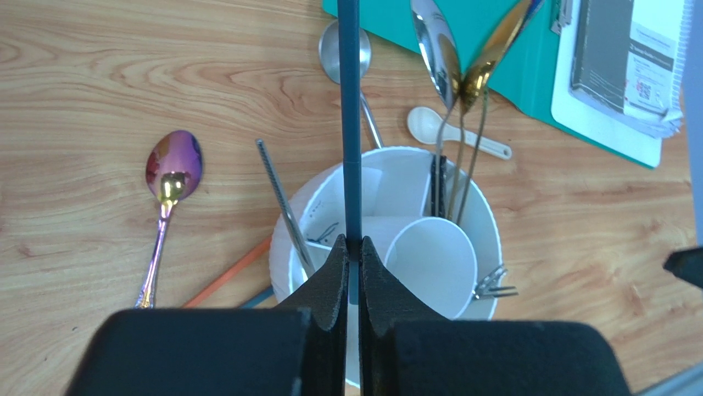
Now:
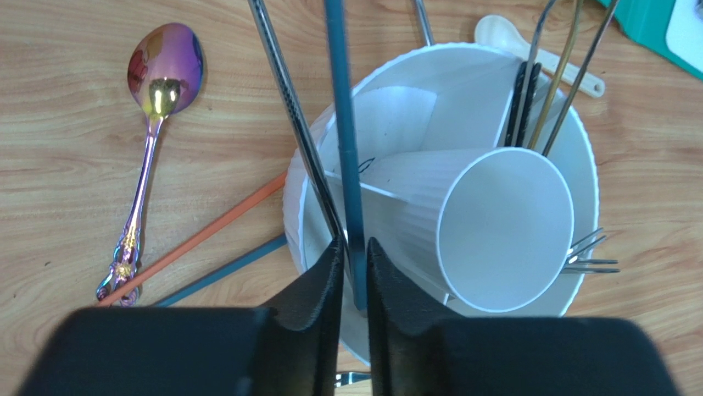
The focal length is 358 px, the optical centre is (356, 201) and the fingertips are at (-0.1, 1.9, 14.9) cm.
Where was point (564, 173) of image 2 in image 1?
[470, 230]
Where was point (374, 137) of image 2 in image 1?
[337, 207]
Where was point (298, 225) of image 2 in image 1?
[288, 281]
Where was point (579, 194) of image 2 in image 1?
[486, 242]
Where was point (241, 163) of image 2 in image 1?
[233, 232]
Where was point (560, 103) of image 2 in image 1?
[464, 179]
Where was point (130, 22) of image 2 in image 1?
[145, 132]
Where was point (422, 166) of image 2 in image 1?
[375, 227]
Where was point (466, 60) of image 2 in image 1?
[398, 153]
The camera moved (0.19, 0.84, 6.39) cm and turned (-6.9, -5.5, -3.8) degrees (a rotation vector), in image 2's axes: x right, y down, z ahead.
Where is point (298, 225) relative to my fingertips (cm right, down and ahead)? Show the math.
Match in image 1: (288, 281)
Lens distortion: small
Without the rotation = (288, 281) rotated by (6.9, 5.5, 3.8) degrees = (320, 233)
Parallax in x = 320 - 298 = 22 px
Pixels from centre = 320 - 356 = -36 px
Depth = (focal length × move right - pixels from centre × move ahead) / parallax = (358 × 0.19 - (-36) × 6.39) / 22 = (68.02 - (-230.04)) / 22 = 298.06 / 22 = 13.5 cm
Right of the camera = (x - centre x) × depth / focal length = (298 - 356) × 13.5 / 358 = -2.2 cm
Down from the camera = (y - centre y) × depth / focal length = (225 - 201) × 13.5 / 358 = 0.9 cm
From the fingertips = (right, down, depth) - fingertips = (-2.2, 0.9, 13.5) - (-0.1, 1.9, 14.9) = (-2.1, -1.0, -1.4) cm
Between the fingers? maybe
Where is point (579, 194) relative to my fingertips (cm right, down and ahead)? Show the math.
Match in image 1: (486, 242)
Lens distortion: small
Without the rotation = (486, 242) rotated by (6.9, 5.5, 3.8) degrees = (523, 209)
Parallax in x = 523 - 579 = -56 px
Pixels from centre = 523 - 356 = 167 px
Depth = (focal length × move right - pixels from centre × move ahead) / parallax = (358 × 0.19 - 167 × 6.39) / (-56) = (68.02 - 1067.13) / (-56) = -999.11 / (-56) = 17.8 cm
Right of the camera ≈ 11.2 cm
Down from the camera ≈ -0.3 cm
From the fingertips = (right, down, depth) - fingertips = (11.2, -0.3, 17.8) - (-0.1, 1.9, 14.9) = (11.3, -2.2, 2.9) cm
Between the fingers? no
